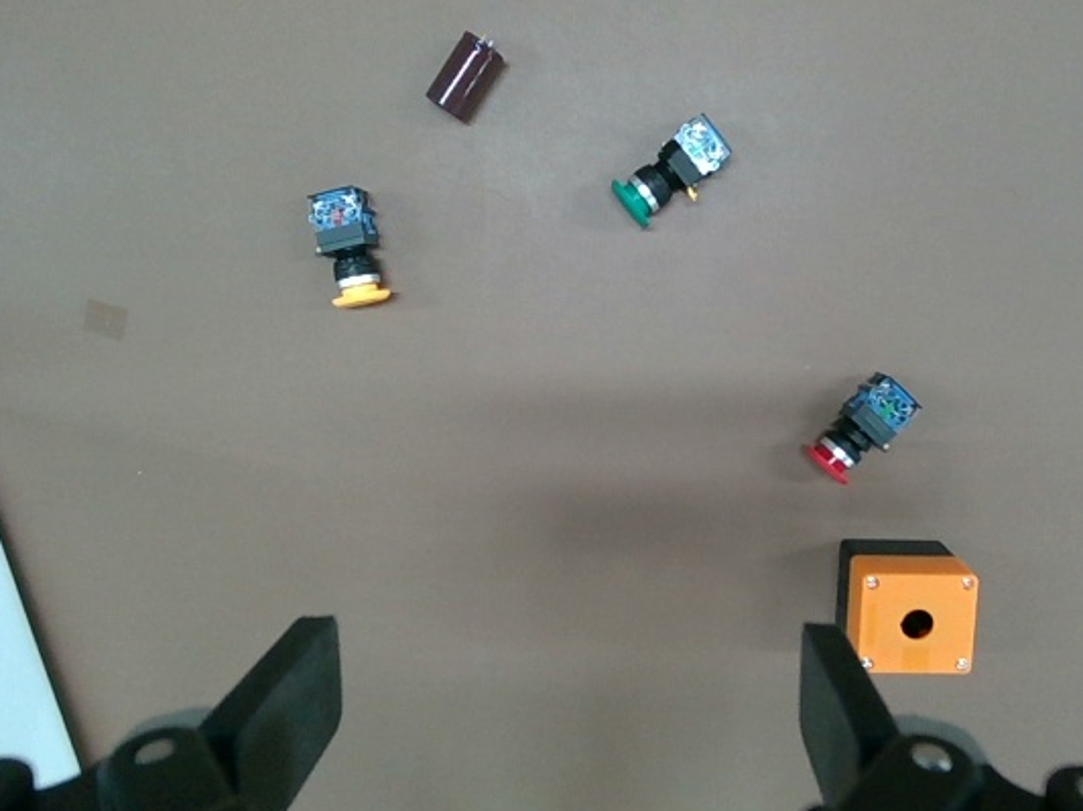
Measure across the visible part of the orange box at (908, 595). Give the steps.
Real span ≈ 9.0 cm
Opposite edges: (908, 541), (908, 671)
Apparent span = 671 - 541 = 130 px
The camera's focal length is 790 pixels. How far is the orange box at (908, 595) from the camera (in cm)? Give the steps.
Distance = focal length · real span / apparent span = 790 · 9.0 / 130 = 54.7 cm
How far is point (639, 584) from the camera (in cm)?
59.2
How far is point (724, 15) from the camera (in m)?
0.532
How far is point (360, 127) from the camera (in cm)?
54.8
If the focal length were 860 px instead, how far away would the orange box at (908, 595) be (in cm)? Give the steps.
Distance = focal length · real span / apparent span = 860 · 9.0 / 130 = 59.5 cm
